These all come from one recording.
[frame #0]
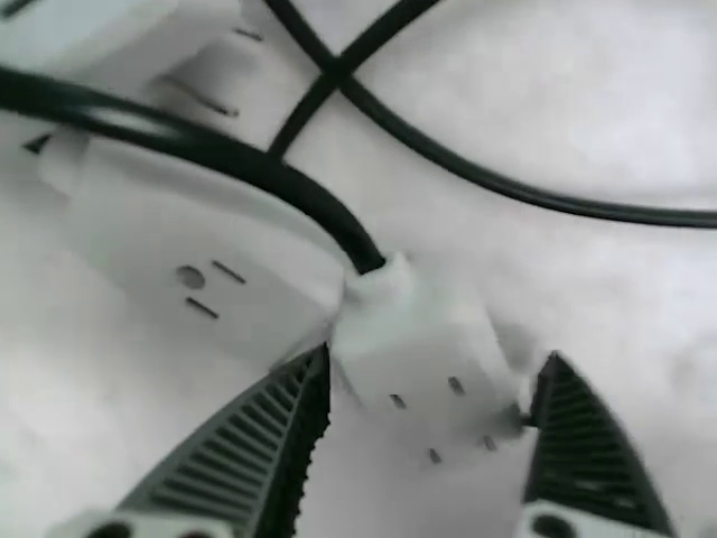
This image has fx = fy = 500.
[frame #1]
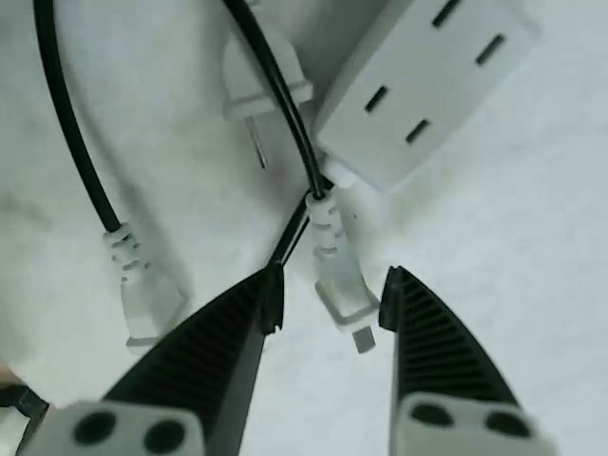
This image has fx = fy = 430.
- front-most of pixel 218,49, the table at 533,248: Pixel 218,49
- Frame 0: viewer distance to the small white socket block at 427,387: 4.5 inches
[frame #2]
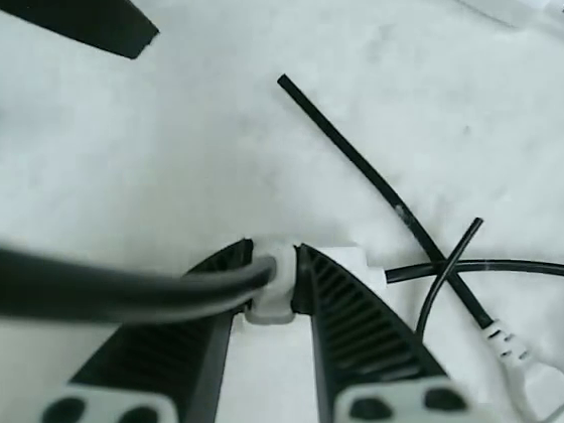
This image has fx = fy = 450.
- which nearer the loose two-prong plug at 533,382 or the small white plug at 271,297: The small white plug
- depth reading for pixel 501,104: 8.0 inches
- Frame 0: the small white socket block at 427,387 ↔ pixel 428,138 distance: 2.2 inches
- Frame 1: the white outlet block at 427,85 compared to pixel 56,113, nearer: The white outlet block at 427,85
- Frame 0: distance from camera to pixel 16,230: 4.6 inches
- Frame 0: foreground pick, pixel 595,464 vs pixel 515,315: Pixel 595,464
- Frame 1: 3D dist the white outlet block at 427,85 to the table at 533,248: 3.1 inches
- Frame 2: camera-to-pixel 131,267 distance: 7.3 inches
